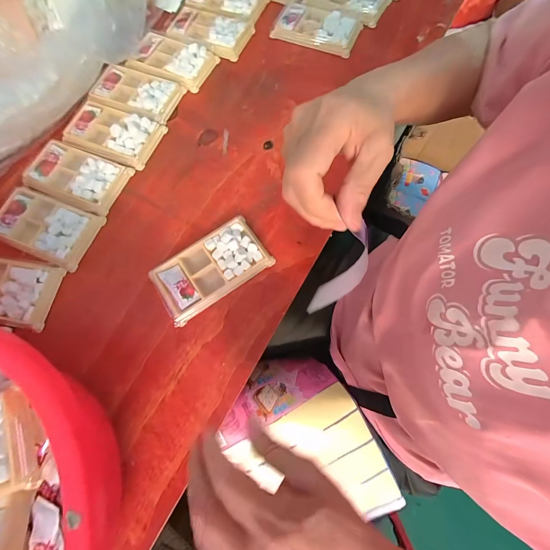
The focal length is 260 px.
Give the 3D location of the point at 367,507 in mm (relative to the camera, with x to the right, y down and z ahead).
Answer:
(115, 290, 323)

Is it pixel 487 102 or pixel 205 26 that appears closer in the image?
pixel 487 102

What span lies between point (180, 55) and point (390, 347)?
524mm

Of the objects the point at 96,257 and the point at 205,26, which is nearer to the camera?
the point at 96,257

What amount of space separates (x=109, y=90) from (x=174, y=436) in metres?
0.50

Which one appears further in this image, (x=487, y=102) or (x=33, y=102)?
(x=33, y=102)

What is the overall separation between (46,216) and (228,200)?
23.5 centimetres

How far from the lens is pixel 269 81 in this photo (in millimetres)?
413

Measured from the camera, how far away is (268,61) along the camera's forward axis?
42.4 centimetres

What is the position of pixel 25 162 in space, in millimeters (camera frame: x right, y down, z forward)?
(-360, -162, 375)

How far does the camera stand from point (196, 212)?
0.35 metres

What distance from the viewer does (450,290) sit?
0.20 m

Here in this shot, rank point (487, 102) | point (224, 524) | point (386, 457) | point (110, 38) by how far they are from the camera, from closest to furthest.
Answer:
point (224, 524), point (487, 102), point (386, 457), point (110, 38)

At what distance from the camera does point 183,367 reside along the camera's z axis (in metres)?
0.29

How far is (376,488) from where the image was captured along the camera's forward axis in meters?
0.34

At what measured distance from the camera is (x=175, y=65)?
1.341 ft

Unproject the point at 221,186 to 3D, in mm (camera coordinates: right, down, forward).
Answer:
(-75, -124, 365)

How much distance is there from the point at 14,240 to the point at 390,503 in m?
0.58

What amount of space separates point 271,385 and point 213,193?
0.27m

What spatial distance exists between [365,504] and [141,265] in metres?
0.41

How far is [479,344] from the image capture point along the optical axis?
0.17 meters

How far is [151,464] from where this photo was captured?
26.8 centimetres

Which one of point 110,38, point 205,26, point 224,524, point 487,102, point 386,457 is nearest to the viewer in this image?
point 224,524
